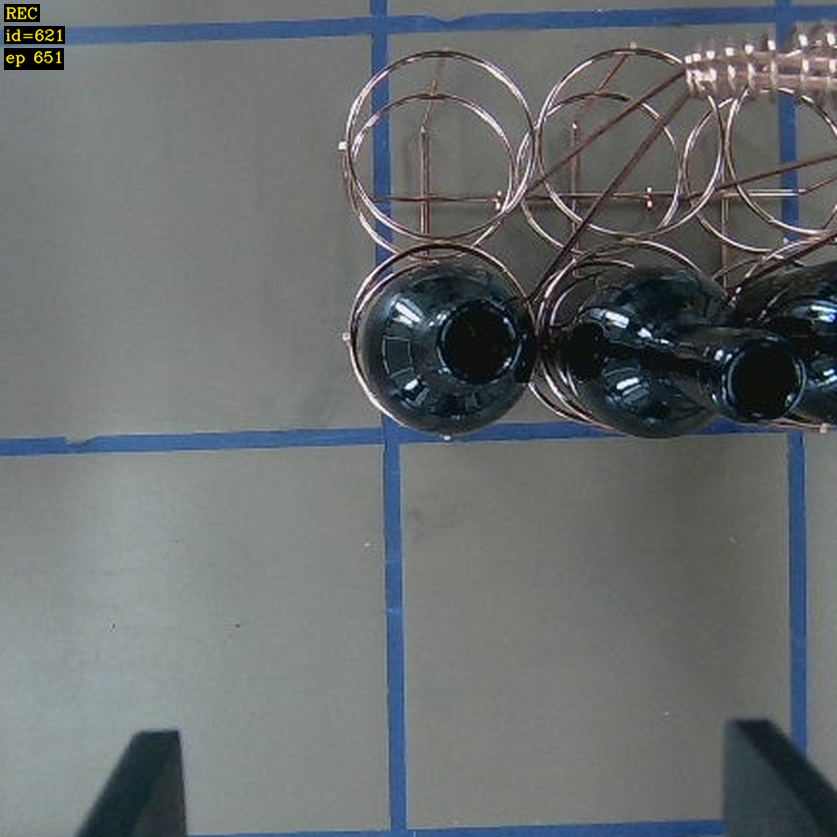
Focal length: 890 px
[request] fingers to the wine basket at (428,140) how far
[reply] 415 millimeters
